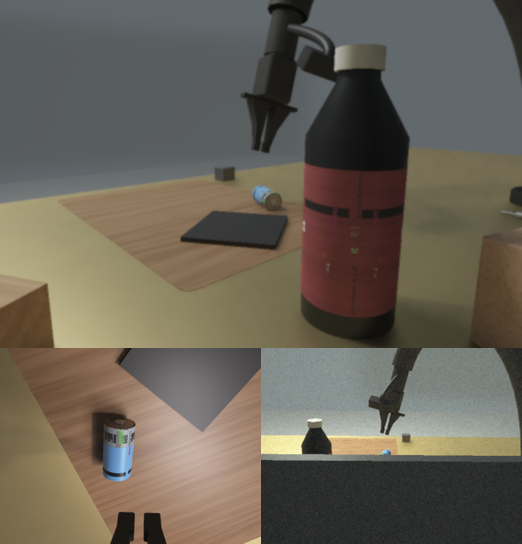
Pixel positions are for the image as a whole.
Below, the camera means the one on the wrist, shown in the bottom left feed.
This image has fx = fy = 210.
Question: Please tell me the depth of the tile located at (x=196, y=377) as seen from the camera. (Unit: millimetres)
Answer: 177 millimetres or so.

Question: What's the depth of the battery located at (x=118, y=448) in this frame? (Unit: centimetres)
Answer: The battery located at (x=118, y=448) sits about 17.2 centimetres away.

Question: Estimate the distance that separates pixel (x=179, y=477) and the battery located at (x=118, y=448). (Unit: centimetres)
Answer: roughly 9.5 centimetres

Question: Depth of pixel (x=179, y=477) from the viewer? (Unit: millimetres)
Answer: Close to 233 millimetres.

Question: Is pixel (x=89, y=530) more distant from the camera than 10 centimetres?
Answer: yes

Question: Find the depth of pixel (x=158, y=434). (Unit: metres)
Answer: Somewhere near 0.202 metres.

